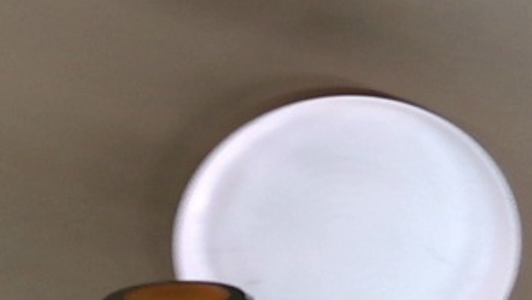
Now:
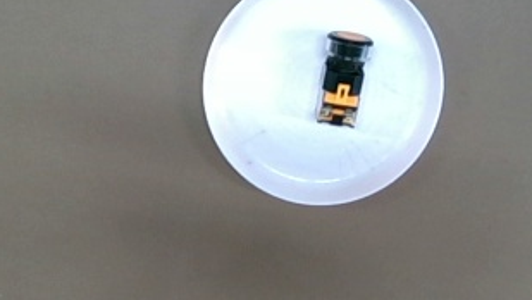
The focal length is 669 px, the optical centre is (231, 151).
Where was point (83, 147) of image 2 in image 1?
[7, 264]
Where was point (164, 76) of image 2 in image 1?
[123, 194]
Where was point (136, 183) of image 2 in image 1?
out of view
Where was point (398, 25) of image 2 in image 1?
[464, 180]
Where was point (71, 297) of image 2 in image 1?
out of view
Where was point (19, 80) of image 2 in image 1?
out of view
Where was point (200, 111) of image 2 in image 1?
[169, 243]
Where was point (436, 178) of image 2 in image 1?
out of view
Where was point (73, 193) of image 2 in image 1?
out of view
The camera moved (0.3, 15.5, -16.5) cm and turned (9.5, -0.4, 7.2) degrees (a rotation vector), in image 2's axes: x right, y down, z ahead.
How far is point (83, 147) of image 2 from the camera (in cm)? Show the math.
In image 1: (7, 264)
Lens distortion: small
Without the rotation = (7, 264) rotated by (-9.5, 0.4, -7.2) degrees = (26, 411)
Shift in y = 411 − 147 = 264 px
Pixels from centre = 411 − 151 = 260 px
Depth = (focal length × move down − pixels from centre × move ahead) ÷ shift = (669 × 15.5 − 260 × (-16.5)) ÷ 264 = (10369.5 − (-4290)) ÷ 264 = 14659.5 ÷ 264 = 55.5 cm
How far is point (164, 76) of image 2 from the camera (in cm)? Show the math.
In image 1: (123, 194)
Lens distortion: small
Without the rotation = (123, 194) rotated by (-9.5, 0.4, -7.2) degrees = (138, 321)
Shift in y = 321 − 76 = 245 px
Pixels from centre = 321 − 151 = 170 px
Depth = (focal length × move down − pixels from centre × move ahead) ÷ shift = (669 × 15.5 − 170 × (-16.5)) ÷ 245 = (10369.5 − (-2805)) ÷ 245 = 13174.5 ÷ 245 = 53.8 cm
